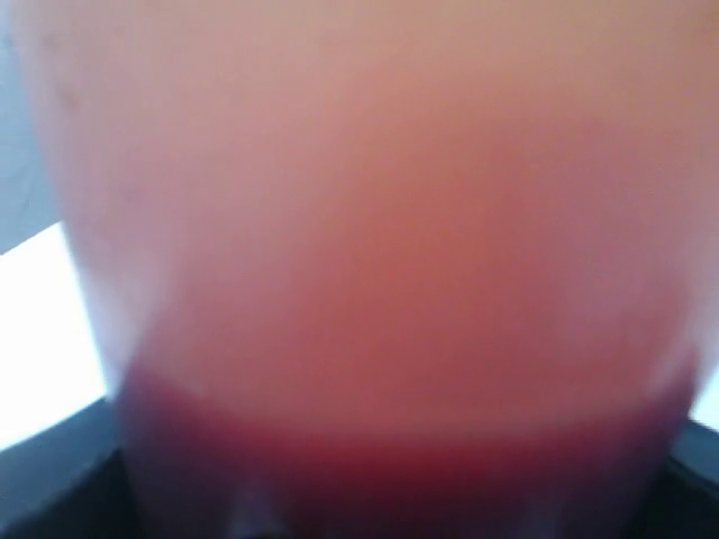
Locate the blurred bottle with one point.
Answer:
(360, 226)

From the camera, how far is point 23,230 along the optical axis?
0.812 m

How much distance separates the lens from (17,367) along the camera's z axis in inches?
11.99

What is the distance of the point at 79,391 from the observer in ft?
0.923

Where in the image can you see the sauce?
(394, 460)

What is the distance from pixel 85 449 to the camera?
2.76 inches

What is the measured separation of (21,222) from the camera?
2.668 feet
